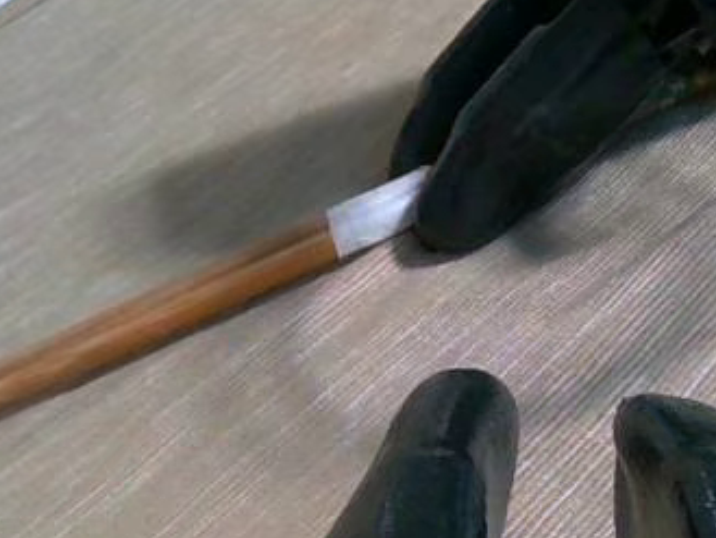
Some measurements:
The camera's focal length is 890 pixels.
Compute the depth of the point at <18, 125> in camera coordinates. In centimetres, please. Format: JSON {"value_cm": 30.0}
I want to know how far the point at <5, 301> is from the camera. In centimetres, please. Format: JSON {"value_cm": 23.0}
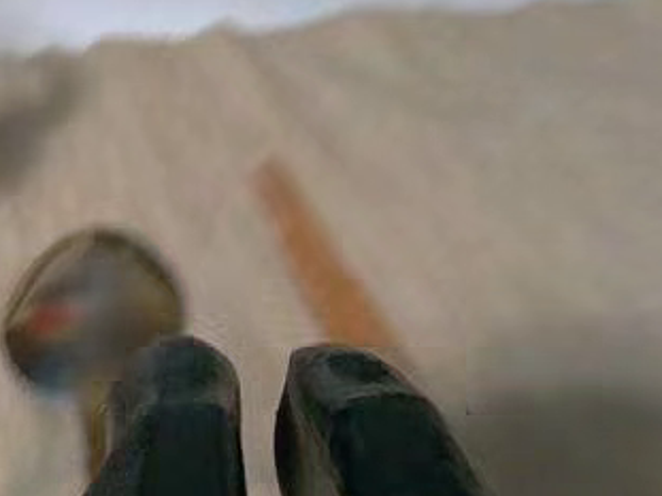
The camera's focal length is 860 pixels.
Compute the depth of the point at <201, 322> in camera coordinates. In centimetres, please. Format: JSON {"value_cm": 18.8}
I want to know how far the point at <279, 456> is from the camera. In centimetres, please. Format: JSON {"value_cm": 9.6}
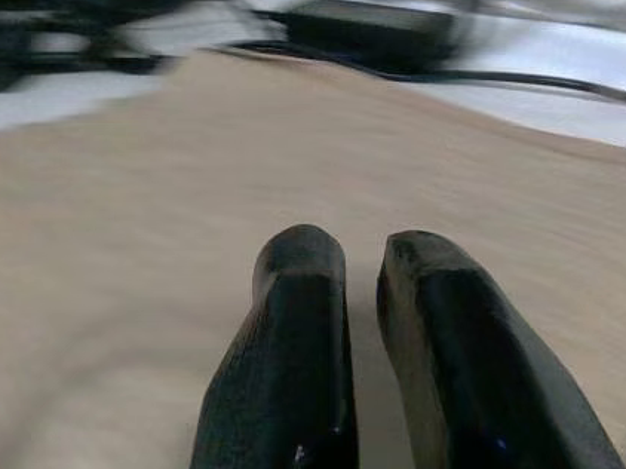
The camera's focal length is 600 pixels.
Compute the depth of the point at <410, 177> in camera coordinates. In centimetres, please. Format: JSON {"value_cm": 24.5}
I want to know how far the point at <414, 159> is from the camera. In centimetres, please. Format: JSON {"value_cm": 25.9}
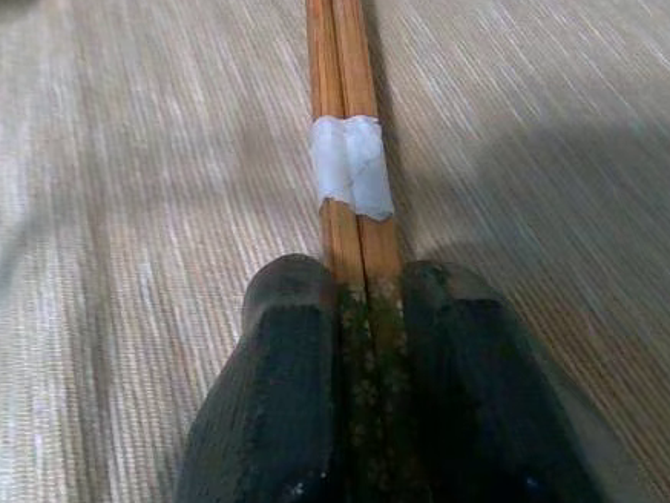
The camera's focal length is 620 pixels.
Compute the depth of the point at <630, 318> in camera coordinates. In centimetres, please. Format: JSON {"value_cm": 10.5}
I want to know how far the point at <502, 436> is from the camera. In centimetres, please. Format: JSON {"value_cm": 6.1}
